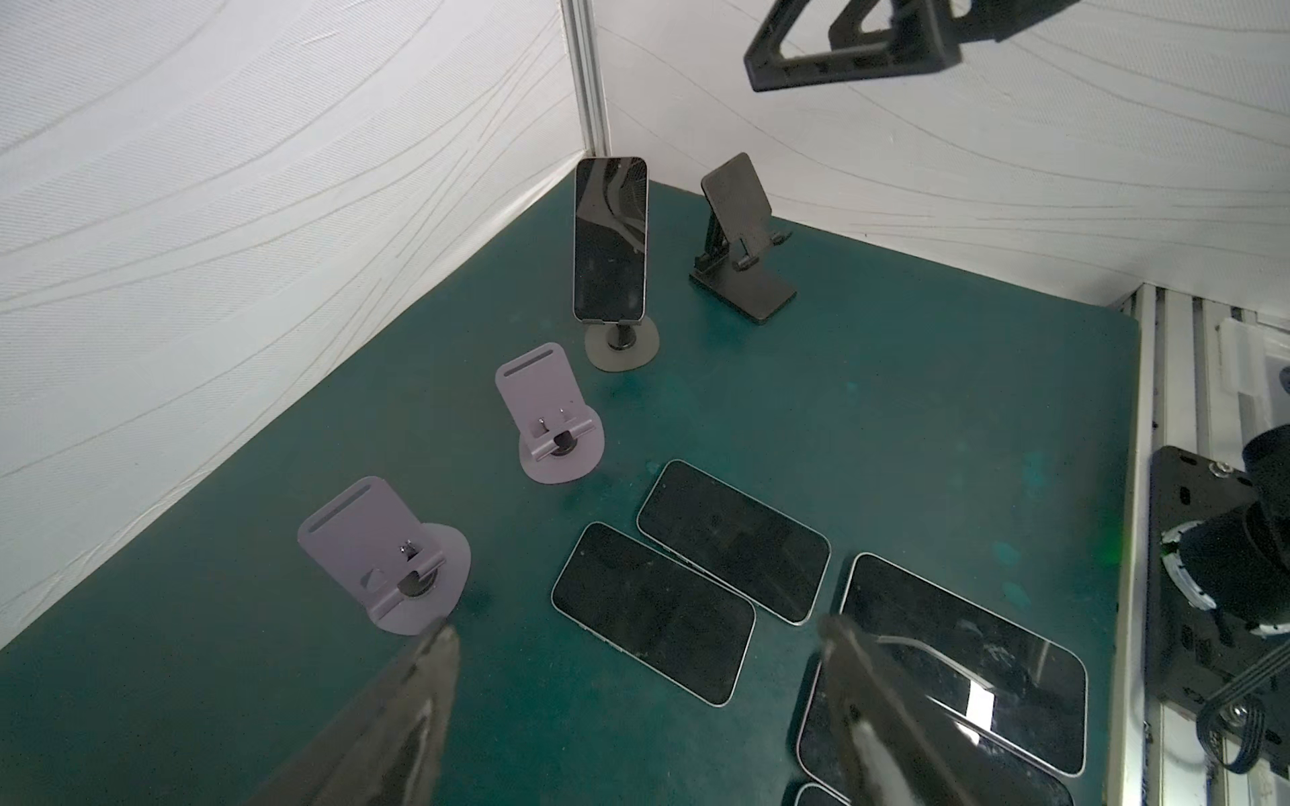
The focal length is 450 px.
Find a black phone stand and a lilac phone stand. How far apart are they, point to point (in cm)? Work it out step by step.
Black phone stand: at (732, 191), depth ≈ 46.5 cm
Lilac phone stand: at (562, 434), depth ≈ 39.2 cm
Offset in the image plane ≈ 27.8 cm
Depth offset = 46.5 - 39.2 = 7.3 cm
Straight-line distance = sqrt(offset in the image plane^2 + depth offset^2) = sqrt(27.8^2 + 7.3^2) = 28.7 cm
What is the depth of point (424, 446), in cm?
45.4
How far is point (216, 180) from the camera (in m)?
0.39
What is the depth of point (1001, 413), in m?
0.41
